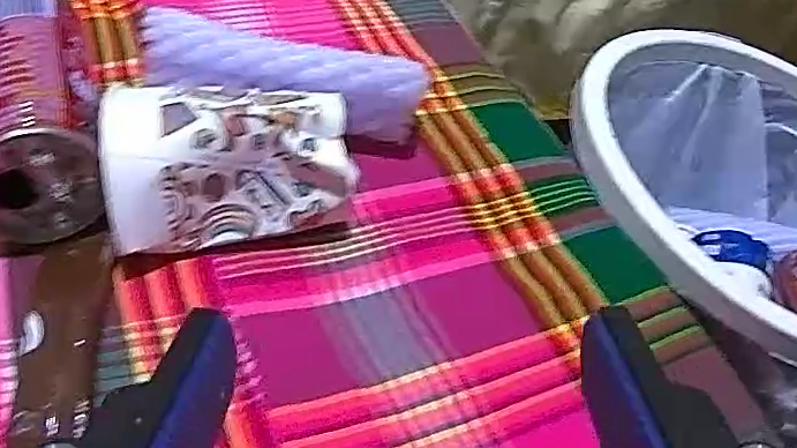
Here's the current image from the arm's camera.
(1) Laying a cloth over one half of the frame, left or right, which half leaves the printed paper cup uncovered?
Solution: right
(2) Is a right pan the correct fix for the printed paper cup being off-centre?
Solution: no
